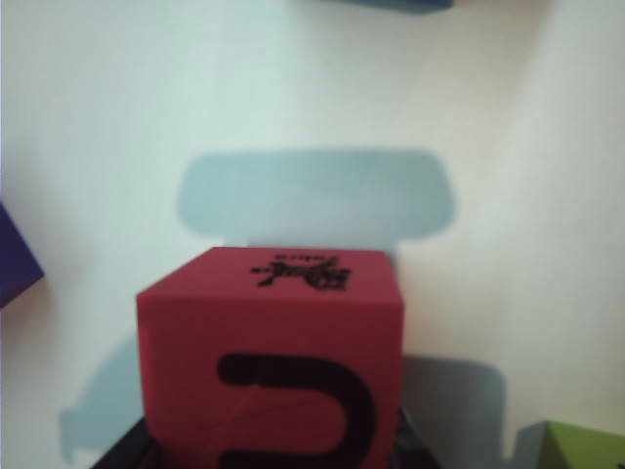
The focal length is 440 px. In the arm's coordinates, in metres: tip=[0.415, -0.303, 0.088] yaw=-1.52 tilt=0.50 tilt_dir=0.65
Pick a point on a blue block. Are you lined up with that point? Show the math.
Blue block: pixel (20, 271)
Spot straight below the gripper: (277, 413)
Error right in the picture: about -0.108 m
Error up in the picture: about 0.018 m
Picture right, in the arm's axes = (cos(yaw), sin(yaw)) = (cos(-1.52), sin(-1.52)) = (0.051, -0.999)
Picture up, in the arm's axes = (-sin(yaw), cos(yaw)) = (0.999, 0.051)
Move = error right * picture right + error up * picture up = -0.108 * (0.051, -0.999) + 0.018 * (0.999, 0.051) = (0.012, 0.109) m
New position = tip + move = (0.415, -0.303) + (0.012, 0.109) = (0.427, -0.194) m
Length of the move = sqrt(0.012^2 + 0.109^2) = 0.110 m
Lined up (within 0.02 m)? 0.110 >= 0.02, so no
